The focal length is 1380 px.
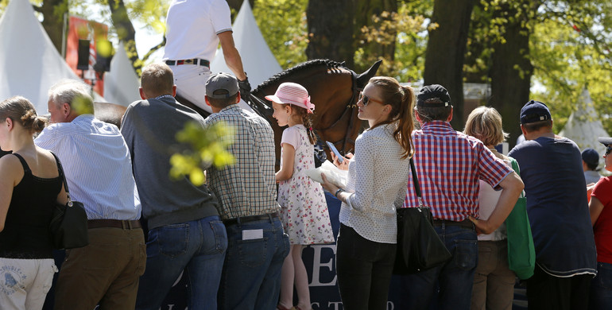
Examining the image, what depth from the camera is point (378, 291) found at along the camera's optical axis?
7566 millimetres

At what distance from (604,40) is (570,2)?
233 centimetres

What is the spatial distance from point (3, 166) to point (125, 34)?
150 inches

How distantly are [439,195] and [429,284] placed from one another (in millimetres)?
525

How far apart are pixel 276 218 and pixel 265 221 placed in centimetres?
21

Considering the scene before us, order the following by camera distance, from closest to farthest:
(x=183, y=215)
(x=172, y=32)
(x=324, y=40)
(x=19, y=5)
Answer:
(x=183, y=215), (x=172, y=32), (x=19, y=5), (x=324, y=40)

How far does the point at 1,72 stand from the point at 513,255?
9786 millimetres

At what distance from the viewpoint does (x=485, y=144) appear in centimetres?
920

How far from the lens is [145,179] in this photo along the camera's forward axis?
723cm

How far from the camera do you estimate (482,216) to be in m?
8.90

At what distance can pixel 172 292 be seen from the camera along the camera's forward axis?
28.7ft

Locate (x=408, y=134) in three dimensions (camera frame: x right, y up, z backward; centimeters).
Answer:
(55, 11, -744)

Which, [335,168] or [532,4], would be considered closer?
[335,168]

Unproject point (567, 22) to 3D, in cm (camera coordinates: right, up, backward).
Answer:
(690, 349, -3637)

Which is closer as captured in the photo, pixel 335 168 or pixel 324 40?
pixel 335 168

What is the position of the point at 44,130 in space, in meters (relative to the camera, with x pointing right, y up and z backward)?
(-1.32, 0.12, -6.96)

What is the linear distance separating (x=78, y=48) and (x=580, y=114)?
38.0m

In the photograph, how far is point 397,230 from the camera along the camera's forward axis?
758 centimetres

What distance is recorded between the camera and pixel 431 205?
8016 millimetres

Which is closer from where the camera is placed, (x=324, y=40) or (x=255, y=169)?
(x=255, y=169)

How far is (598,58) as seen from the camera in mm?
38437

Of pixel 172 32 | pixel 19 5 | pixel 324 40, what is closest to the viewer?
pixel 172 32

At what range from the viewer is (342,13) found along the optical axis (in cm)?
2444
